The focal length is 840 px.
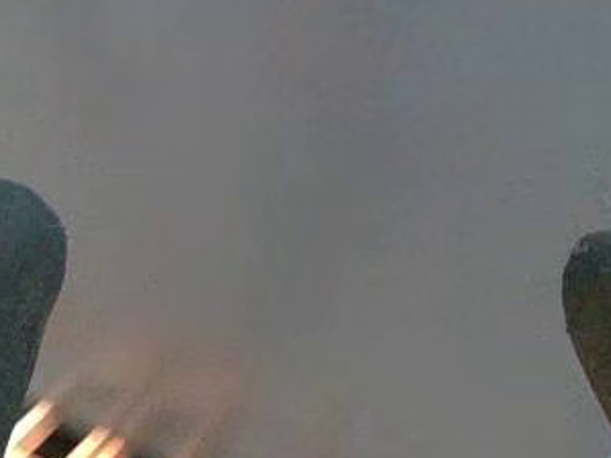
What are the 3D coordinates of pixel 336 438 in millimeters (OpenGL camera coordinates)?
(10, -71, -287)

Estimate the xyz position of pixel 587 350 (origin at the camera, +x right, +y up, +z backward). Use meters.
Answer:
(0.034, -0.015, -0.103)

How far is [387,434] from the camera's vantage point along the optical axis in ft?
0.902

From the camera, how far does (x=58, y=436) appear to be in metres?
0.363

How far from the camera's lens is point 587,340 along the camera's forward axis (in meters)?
0.102

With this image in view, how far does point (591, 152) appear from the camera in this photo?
199 mm

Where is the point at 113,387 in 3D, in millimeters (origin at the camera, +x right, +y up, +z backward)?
(-76, -64, -330)

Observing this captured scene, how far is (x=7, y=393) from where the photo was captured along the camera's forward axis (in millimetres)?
82

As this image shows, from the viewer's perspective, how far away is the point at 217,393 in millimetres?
303

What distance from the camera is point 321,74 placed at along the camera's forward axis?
0.725 feet

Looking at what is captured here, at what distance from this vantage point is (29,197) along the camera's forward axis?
9.6 cm

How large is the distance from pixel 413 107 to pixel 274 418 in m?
0.134

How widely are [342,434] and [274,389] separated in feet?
0.088

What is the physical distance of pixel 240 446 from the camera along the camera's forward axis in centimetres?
31.4
